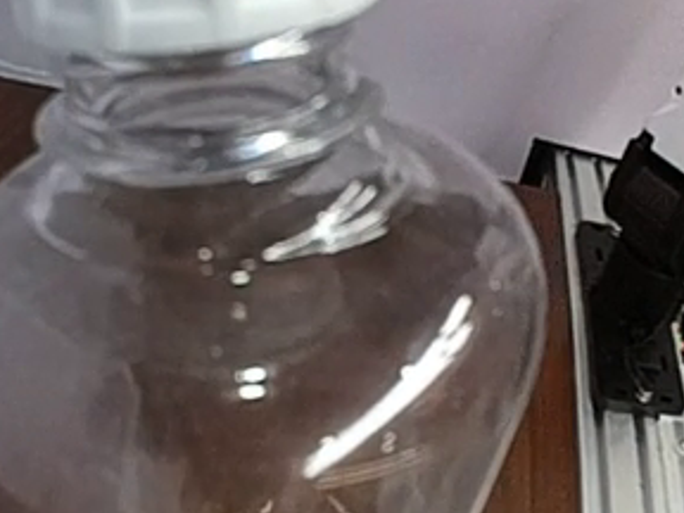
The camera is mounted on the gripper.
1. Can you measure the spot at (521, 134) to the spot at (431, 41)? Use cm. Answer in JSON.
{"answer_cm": 12.8}
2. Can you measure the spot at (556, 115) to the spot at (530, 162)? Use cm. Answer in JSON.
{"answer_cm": 5.8}
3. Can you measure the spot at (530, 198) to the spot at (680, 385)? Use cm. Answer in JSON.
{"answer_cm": 22.7}
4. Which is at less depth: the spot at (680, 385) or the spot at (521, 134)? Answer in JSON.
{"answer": "spot at (680, 385)"}
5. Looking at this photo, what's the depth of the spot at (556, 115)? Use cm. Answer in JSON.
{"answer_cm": 73.1}
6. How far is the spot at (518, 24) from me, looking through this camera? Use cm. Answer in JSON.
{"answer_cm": 67.9}
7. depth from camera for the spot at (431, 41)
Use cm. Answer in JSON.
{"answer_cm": 70.0}
